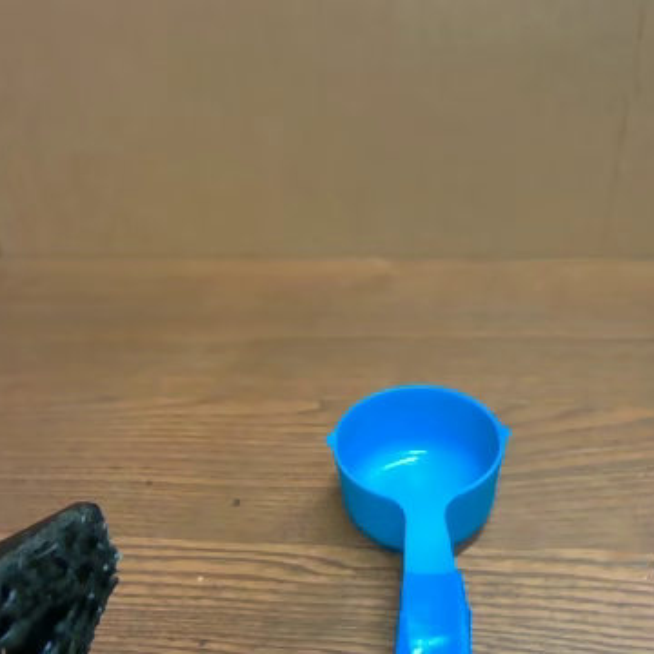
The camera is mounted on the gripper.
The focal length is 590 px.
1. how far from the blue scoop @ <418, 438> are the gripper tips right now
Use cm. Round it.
approx 25 centimeters
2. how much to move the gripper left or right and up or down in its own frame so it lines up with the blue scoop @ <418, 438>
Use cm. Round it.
1 centimeter right / 14 centimeters down
